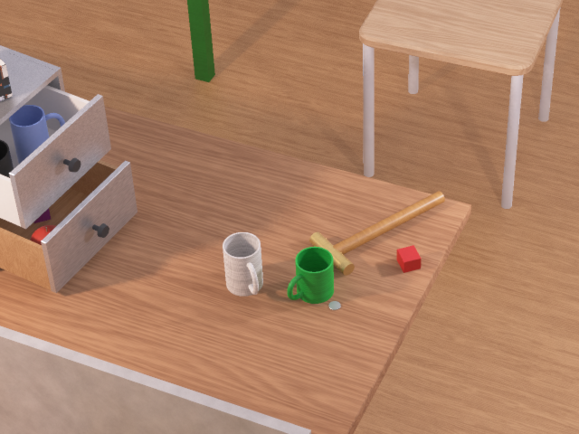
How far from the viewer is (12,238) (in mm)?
2722

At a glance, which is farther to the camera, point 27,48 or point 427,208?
point 27,48

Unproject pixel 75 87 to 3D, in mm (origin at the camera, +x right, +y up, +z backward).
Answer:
(-622, 377, -4249)

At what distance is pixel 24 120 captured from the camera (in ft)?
9.154

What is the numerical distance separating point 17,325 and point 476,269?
134.0 cm

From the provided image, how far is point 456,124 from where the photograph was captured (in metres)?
4.058

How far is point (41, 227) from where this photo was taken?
9.161 feet

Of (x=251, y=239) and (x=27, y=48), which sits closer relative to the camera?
(x=251, y=239)

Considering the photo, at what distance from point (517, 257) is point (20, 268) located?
1401 millimetres

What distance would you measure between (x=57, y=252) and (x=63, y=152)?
187 millimetres

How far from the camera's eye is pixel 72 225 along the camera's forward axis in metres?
2.724

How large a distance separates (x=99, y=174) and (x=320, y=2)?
179.5 centimetres

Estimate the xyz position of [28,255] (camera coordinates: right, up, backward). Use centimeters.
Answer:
(-48.7, -7.2, -272.8)

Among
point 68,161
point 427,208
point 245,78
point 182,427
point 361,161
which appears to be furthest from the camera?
point 245,78

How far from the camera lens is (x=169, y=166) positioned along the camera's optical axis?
303.1cm

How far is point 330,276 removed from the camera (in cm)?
269.9

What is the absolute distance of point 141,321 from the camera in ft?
8.892
